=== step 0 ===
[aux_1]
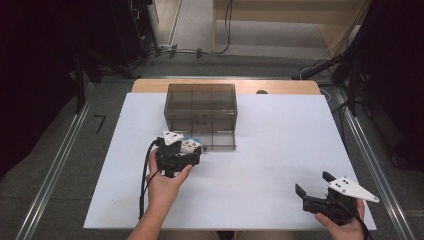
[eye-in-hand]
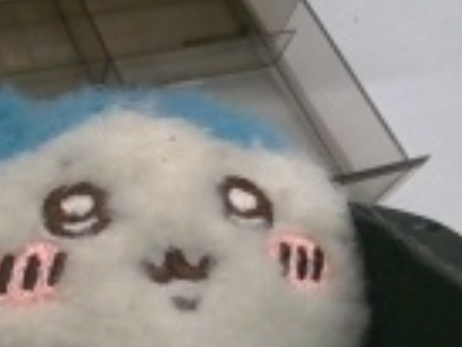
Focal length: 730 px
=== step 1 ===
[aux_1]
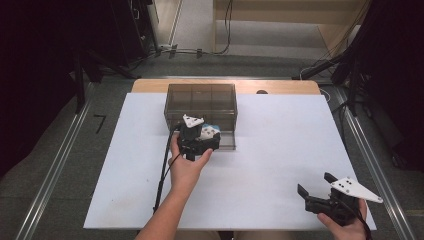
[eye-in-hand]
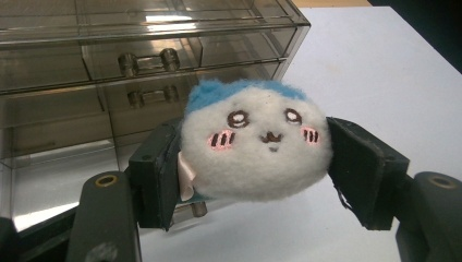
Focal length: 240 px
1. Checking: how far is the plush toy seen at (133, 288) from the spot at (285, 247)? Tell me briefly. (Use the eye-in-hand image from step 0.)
About 18 millimeters apart.
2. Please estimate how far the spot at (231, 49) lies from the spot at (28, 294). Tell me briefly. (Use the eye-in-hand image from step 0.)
About 228 millimeters, straight-line.
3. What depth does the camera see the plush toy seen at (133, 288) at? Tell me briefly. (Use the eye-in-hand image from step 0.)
Roughly 72 millimeters.
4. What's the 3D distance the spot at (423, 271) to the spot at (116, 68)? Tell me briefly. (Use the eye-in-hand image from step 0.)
It comes to 191 millimeters.
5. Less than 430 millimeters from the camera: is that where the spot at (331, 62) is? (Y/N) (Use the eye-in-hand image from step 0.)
Y
